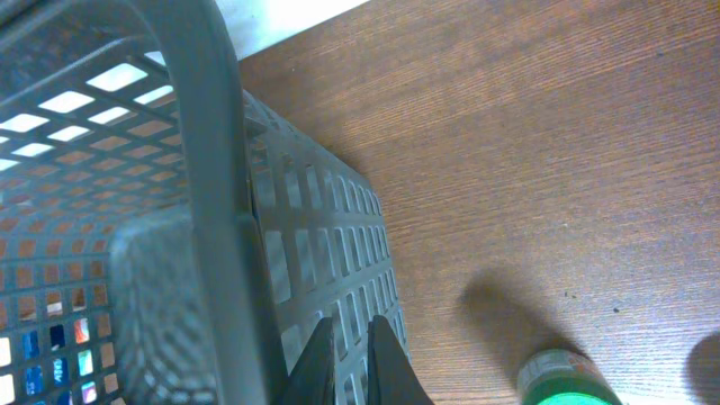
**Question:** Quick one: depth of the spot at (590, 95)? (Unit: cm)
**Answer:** Roughly 30.1 cm from the viewpoint.

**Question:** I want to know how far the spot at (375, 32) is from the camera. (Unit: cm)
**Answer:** 37.2 cm, roughly.

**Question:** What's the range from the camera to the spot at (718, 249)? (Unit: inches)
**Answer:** Its depth is about 10.5 in.

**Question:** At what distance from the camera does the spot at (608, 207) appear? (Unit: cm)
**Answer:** Close to 29.4 cm.

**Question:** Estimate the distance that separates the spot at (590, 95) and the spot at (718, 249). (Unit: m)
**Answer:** I'd say 0.148 m.

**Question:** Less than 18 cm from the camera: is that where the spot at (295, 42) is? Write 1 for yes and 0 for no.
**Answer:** 0

